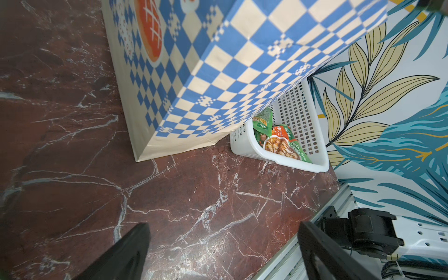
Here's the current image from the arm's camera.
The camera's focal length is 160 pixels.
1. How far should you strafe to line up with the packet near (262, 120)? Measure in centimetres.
Right: 9.9 centimetres
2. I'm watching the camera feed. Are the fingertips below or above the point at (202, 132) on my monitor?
Below
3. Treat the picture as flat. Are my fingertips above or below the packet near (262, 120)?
Below
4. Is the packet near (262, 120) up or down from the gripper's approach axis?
Down
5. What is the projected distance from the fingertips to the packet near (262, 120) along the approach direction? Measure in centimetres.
31.9 centimetres
